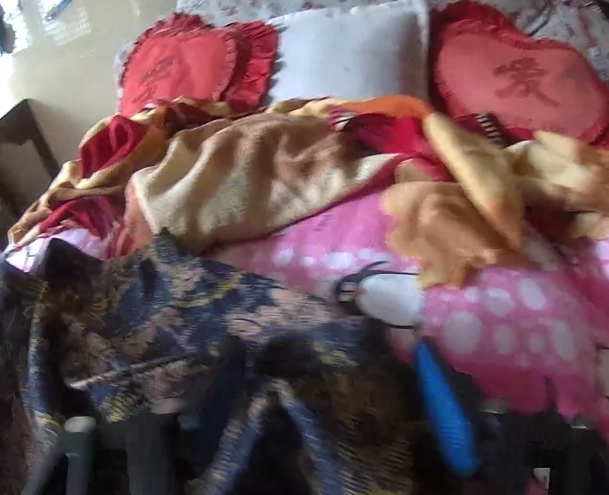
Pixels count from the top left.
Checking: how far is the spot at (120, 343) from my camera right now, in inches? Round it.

about 7 in

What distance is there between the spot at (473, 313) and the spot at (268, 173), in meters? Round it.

about 0.17 m

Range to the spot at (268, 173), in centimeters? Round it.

about 24 cm

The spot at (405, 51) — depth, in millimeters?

about 486 mm

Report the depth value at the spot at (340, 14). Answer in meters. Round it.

about 0.50 m

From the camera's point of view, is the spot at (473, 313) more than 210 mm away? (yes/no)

no

